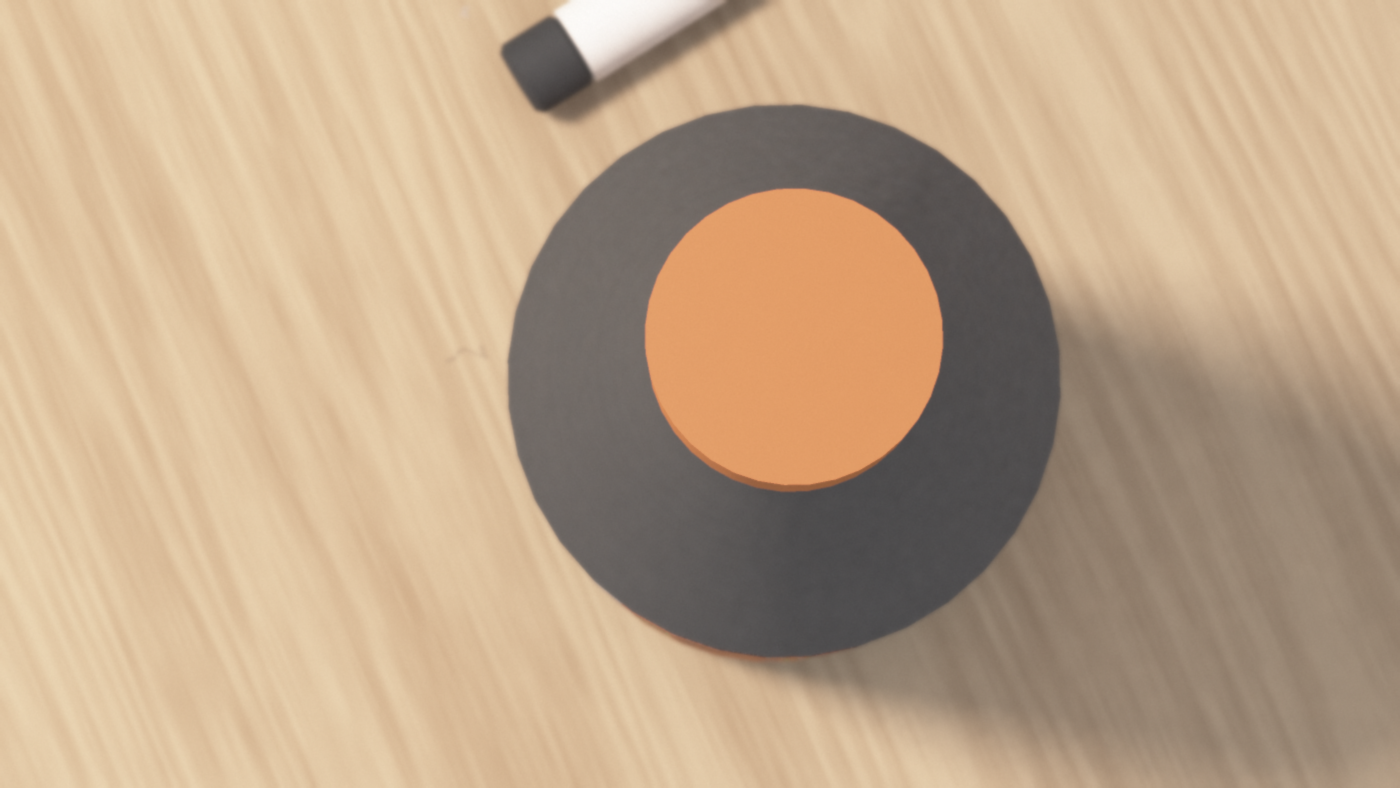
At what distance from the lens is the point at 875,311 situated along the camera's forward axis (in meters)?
0.370

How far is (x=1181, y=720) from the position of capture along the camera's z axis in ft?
1.753

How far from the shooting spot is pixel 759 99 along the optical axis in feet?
1.777

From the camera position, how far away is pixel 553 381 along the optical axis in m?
0.411

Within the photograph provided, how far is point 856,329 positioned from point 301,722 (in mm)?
189

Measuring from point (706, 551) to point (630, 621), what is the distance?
0.442ft

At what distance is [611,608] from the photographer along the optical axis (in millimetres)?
536

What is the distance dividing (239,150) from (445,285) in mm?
36

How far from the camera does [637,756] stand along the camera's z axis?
0.534 m

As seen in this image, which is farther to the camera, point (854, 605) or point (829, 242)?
point (854, 605)

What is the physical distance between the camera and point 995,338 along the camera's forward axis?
406 millimetres

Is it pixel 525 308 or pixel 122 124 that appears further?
pixel 122 124

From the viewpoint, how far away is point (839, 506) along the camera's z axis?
0.393 meters

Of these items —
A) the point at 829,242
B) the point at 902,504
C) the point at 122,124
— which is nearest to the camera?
the point at 829,242

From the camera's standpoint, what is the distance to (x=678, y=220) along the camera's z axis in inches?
15.77

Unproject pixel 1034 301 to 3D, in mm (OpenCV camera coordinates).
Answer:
(38, -11, 418)

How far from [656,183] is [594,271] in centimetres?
1.3

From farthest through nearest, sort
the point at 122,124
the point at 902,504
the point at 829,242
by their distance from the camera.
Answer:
the point at 122,124 → the point at 902,504 → the point at 829,242

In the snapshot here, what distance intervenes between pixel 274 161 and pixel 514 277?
3.9cm

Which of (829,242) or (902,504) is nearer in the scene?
(829,242)

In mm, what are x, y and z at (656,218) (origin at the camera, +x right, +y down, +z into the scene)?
(-5, -19, 404)

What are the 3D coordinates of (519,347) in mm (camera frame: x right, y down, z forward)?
(-21, -5, 419)

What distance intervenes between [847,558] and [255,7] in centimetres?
17.9
